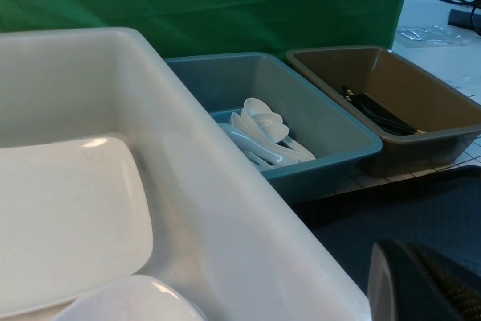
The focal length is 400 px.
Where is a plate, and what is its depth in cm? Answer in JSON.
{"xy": [59, 237], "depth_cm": 42.1}
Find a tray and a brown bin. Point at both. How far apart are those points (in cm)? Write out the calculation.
Tray: at (459, 211), depth ≈ 54.1 cm
Brown bin: at (425, 103), depth ≈ 69.7 cm
Offset across the image ≈ 17.0 cm
Depth offset = 69.7 - 54.1 = 15.6 cm
Straight-line distance = sqrt(offset across the image^2 + depth offset^2) = sqrt(17.0^2 + 15.6^2) = 23.1 cm
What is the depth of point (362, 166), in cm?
58.7
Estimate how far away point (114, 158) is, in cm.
52.1
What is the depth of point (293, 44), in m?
0.70
